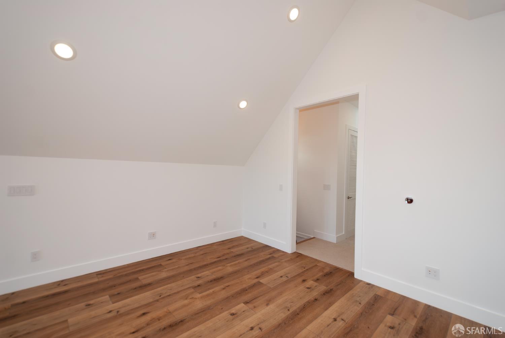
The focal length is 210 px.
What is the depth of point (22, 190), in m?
2.349
